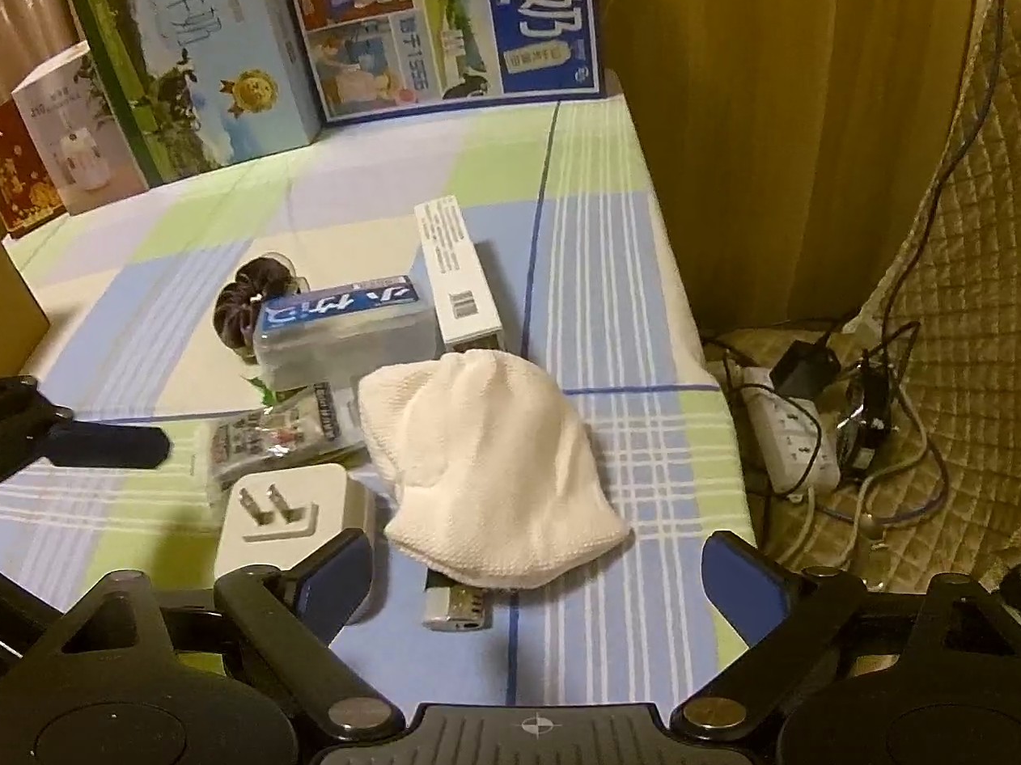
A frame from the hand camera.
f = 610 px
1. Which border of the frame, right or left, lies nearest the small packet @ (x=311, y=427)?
Left
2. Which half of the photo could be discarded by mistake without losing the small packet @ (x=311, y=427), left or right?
Right
